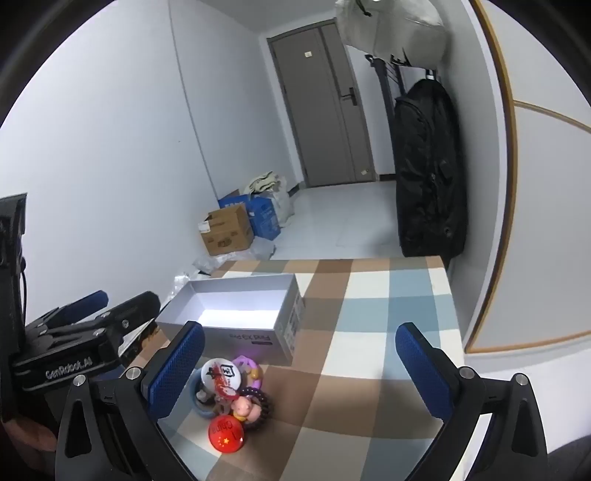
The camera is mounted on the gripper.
Find the depth of the point at [150, 194].
A. 26 inches
B. 12 inches
C. 37 inches
D. 17 inches
C
The point at [216, 393] vs the point at [306, 279], which is nearer the lens?
A. the point at [306, 279]
B. the point at [216, 393]
B
For this image, is the point at [184, 227] less than 20 inches away from the camera?
A. No
B. Yes
A
In this picture, how far from the camera is the point at [203, 143]?
A. 50 inches
B. 24 inches
A
Is the point at [169, 187] farther from the camera than the point at [336, 106]?
A. No
B. Yes
A
